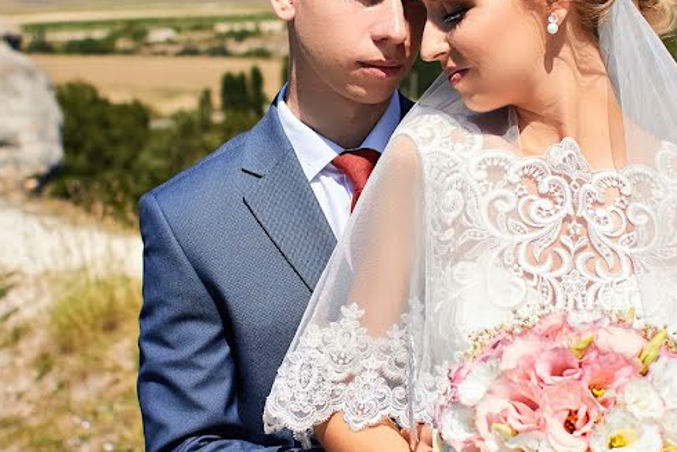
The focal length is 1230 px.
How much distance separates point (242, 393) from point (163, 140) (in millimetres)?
19970

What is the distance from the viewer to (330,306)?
8.96 ft

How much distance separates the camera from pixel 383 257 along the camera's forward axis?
269cm

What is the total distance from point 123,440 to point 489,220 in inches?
232

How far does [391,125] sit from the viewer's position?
3.21m

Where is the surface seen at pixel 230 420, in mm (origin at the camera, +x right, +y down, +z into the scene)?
(-250, 450, 2887)

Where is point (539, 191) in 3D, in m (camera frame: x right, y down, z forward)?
(0.44, -0.08, 2.69)

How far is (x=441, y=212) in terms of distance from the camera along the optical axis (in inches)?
105

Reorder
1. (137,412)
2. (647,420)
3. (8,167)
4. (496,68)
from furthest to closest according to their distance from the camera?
(8,167), (137,412), (496,68), (647,420)

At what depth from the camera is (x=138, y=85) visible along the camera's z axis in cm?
7613

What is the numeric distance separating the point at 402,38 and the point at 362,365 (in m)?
0.79

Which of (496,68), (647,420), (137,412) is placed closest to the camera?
(647,420)

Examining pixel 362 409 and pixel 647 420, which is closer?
pixel 647 420

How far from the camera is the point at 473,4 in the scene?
104 inches

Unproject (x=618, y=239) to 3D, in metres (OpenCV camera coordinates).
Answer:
(0.61, 0.03, 2.66)

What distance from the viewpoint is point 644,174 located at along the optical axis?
2.73 m

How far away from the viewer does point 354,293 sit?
2717 mm

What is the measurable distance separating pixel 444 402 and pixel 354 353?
15.4 inches

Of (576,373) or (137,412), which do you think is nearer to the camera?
(576,373)

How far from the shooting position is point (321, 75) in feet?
9.93

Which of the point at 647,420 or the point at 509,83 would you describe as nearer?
the point at 647,420

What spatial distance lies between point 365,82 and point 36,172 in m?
18.2

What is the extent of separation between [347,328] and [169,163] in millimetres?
18222
